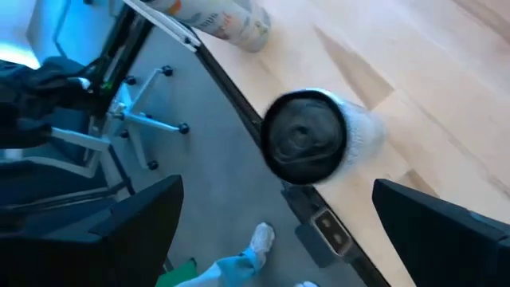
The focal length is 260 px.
pre-approach fingertip alignment for the white can at <234, 20>	left: 37 millimetres / up: 83 millimetres
the white can at <234, 20> distance from lens	269 millimetres
